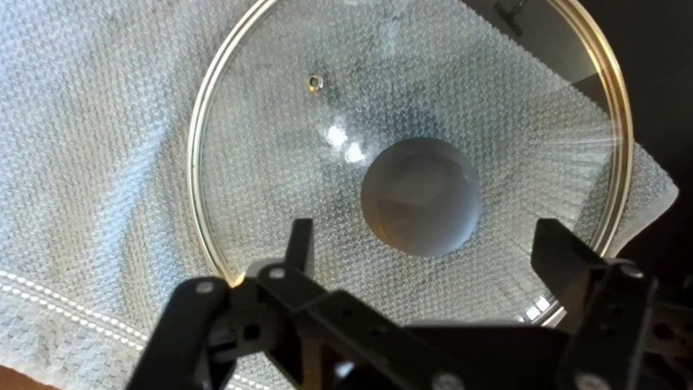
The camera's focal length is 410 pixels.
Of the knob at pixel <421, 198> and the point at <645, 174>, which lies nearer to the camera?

The knob at pixel <421, 198>

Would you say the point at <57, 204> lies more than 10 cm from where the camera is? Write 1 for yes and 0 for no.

1

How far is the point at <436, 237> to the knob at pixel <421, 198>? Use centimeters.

2.1 cm

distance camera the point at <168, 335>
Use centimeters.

9.0 cm

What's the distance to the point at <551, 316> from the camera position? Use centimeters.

27.2 cm

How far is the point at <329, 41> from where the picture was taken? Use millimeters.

233 mm

